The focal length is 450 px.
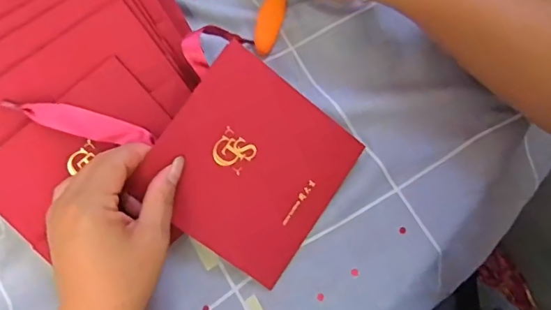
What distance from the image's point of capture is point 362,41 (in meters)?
0.413

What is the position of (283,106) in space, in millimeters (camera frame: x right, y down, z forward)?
(6, -38, 357)

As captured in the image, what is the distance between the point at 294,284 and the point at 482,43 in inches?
9.13

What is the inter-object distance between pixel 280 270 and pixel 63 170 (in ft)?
0.608

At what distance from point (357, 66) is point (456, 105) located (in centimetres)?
9.2

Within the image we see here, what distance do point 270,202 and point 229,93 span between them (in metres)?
0.091

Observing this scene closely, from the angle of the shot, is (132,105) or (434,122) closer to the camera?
(132,105)

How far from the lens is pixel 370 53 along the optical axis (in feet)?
1.359

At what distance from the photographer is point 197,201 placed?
0.343 meters

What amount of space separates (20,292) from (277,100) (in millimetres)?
255

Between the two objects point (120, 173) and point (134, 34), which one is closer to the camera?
point (120, 173)

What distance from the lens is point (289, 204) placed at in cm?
36.1

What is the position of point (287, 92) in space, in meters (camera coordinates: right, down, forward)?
(0.010, -0.049, 0.357)

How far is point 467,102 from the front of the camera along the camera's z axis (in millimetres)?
388

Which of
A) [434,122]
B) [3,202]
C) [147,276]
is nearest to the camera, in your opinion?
[147,276]

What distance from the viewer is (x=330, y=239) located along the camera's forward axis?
365 mm

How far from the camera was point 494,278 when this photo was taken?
3.841 ft

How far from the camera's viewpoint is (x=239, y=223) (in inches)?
13.86

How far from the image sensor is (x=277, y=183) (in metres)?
0.360

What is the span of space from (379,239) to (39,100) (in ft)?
0.927

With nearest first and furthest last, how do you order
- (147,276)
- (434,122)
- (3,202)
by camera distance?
(147,276)
(3,202)
(434,122)

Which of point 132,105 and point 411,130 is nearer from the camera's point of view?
point 132,105

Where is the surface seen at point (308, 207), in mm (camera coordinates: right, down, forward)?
(27, 43, 366)
